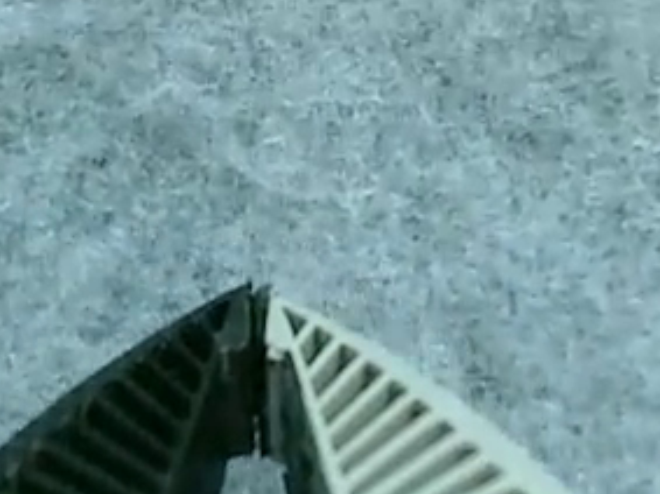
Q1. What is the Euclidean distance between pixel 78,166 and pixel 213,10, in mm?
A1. 27 mm.

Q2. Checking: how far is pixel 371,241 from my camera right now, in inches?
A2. 5.3 in.

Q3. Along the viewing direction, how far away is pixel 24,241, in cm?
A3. 13.5 cm.

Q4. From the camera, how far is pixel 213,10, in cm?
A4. 13.7 cm.

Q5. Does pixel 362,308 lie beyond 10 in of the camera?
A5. No.

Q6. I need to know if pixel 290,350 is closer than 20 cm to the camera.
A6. Yes.

